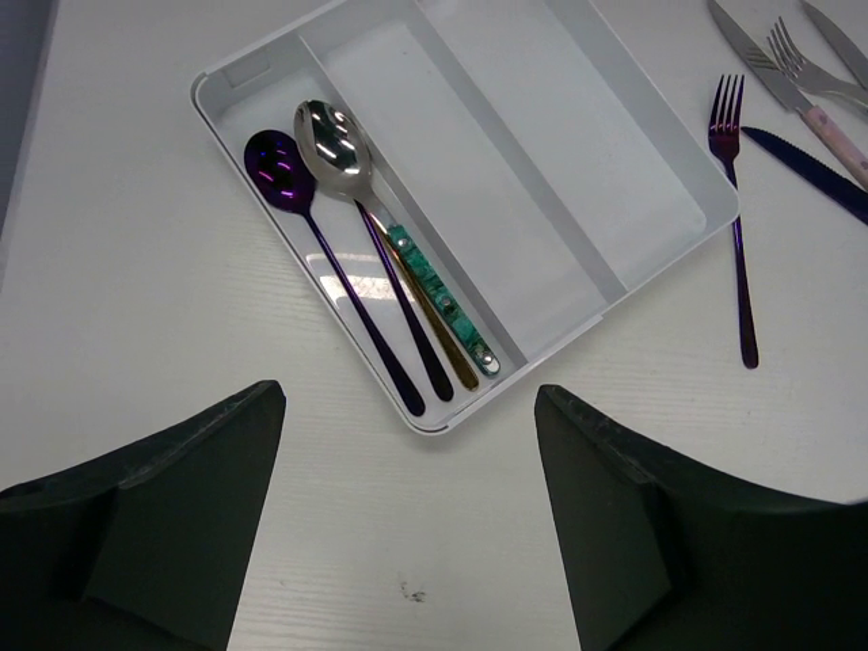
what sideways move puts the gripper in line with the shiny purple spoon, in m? Roughly 0.092 meters left for the shiny purple spoon.
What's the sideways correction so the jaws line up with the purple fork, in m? Best guess: 0.225 meters right.
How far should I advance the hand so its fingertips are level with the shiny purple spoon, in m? Something like 0.212 meters.
